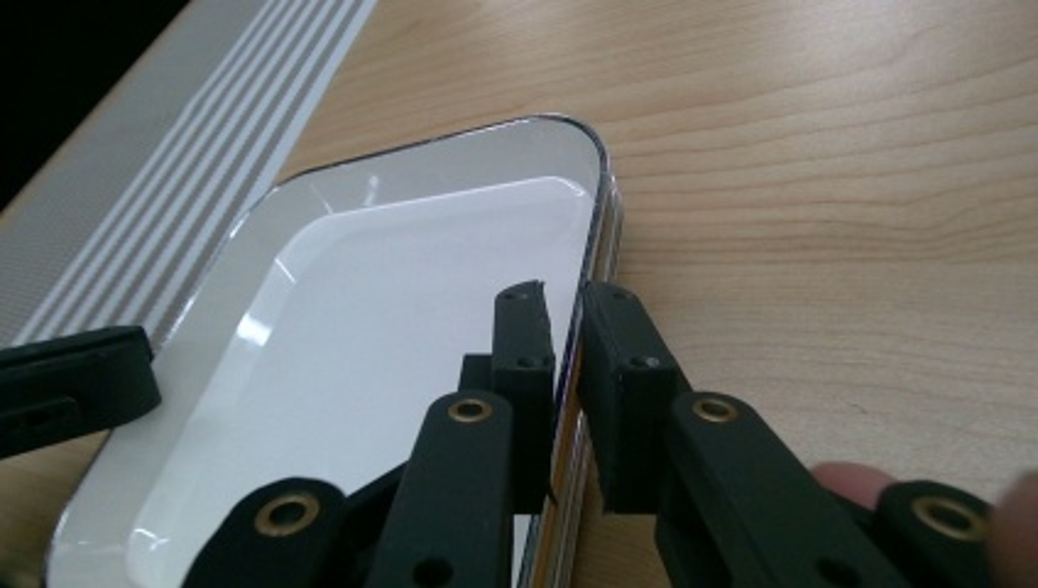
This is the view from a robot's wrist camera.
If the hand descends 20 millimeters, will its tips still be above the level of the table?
Yep.
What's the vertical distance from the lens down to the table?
Approximately 126 millimeters.
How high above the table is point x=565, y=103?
Approximately 0 millimeters.
